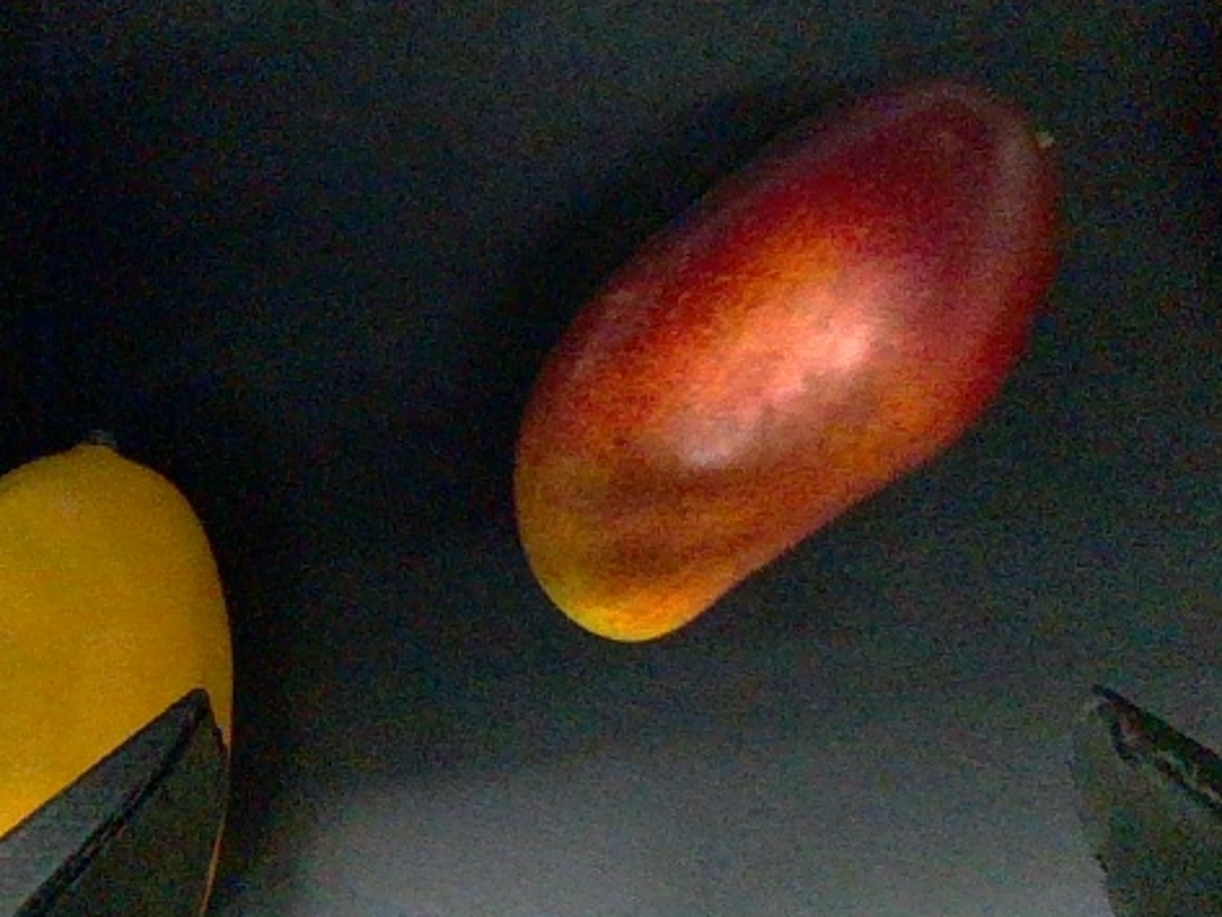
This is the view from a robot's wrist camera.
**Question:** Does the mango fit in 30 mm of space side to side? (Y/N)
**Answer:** N

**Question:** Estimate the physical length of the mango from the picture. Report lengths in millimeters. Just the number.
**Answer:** 109

